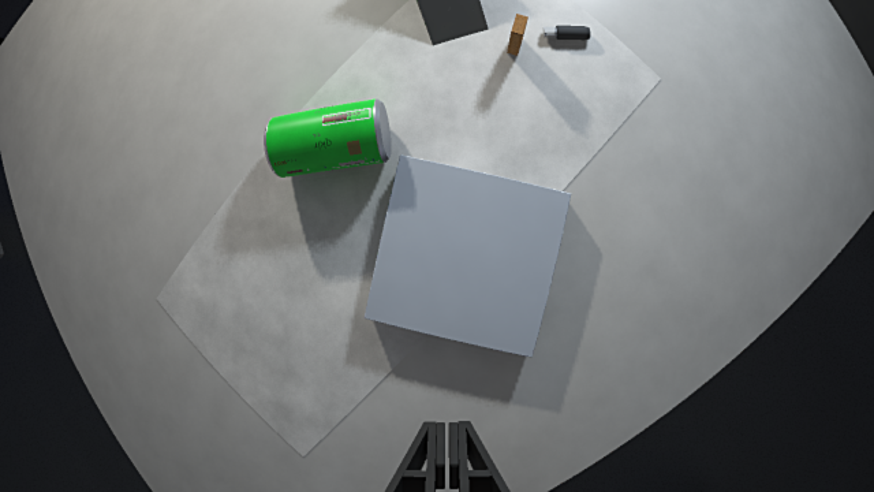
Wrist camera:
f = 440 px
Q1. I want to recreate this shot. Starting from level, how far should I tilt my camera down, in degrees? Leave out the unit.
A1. 86

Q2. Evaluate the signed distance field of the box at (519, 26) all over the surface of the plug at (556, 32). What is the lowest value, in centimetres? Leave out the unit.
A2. 2.3

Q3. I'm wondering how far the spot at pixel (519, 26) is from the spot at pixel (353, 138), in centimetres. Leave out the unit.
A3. 20.1

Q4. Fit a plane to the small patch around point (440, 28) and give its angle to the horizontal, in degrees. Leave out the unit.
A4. 30

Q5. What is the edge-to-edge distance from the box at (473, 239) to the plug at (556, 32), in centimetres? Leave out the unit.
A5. 17.2

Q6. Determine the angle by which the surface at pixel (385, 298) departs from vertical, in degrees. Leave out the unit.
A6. 90

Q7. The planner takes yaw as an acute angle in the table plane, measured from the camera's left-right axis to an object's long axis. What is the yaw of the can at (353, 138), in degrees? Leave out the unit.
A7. 6

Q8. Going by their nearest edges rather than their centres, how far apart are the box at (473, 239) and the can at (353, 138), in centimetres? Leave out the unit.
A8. 1.0

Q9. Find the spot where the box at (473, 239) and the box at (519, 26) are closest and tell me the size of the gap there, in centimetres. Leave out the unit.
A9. 14.3

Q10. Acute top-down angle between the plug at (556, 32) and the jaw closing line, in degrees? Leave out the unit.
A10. 2

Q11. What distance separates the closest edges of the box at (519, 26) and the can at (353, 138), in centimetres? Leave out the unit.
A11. 14.7

